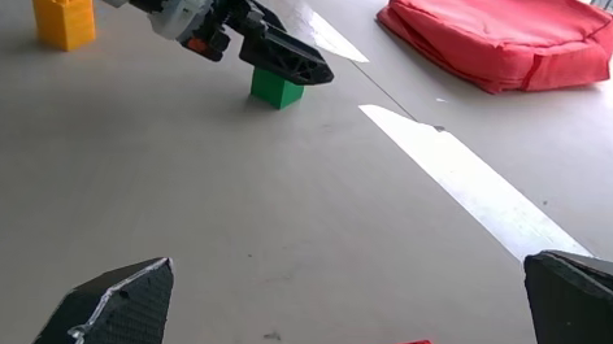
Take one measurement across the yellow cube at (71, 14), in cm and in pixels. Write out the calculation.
Actual span ~ 4.4 cm
Opposite edges: (35, 19), (93, 12)
Span in pixels = sqrt((93 - 35)**2 + (19 - 12)**2) = 58 px
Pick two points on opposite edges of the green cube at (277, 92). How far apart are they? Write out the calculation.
Actual span ~ 3.8 cm
Opposite edges: (252, 81), (296, 100)
Span in pixels = sqrt((296 - 252)**2 + (100 - 81)**2) = 48 px
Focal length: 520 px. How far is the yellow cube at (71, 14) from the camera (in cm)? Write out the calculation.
Distance from the camera = focal length * actual span / span in pixels = 520 * 4.4 / 58 = 39.4 cm
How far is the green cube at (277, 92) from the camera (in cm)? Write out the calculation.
Distance from the camera = focal length * actual span / span in pixels = 520 * 3.8 / 48 = 41.2 cm
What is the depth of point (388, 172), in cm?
36.9
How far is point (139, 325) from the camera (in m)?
0.083
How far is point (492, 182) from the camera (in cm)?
38.4
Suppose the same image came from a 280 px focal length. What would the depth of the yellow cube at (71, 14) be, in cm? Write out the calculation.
Distance from the camera = focal length * actual span / span in pixels = 280 * 4.4 / 58 = 21.2 cm
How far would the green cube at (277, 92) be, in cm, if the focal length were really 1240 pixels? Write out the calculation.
Distance from the camera = focal length * actual span / span in pixels = 1240 * 3.8 / 48 = 98.2 cm
